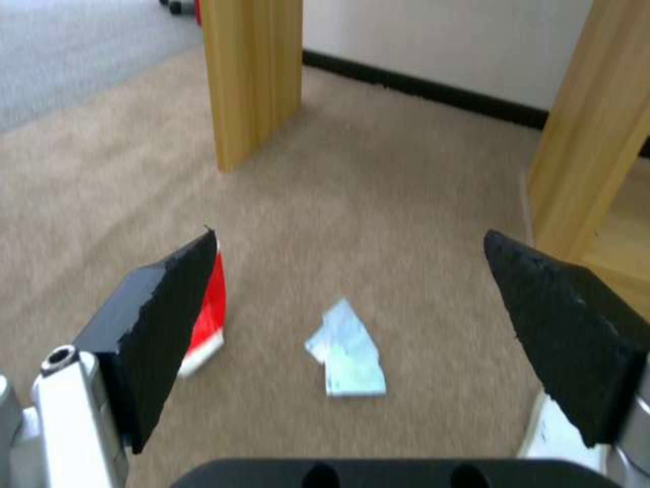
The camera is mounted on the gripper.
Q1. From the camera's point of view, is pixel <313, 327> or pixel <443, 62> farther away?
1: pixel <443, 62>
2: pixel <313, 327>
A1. 1

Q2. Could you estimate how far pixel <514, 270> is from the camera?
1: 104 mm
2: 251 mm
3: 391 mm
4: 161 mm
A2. 1

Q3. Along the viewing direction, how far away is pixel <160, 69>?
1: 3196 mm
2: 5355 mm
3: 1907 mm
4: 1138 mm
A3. 4

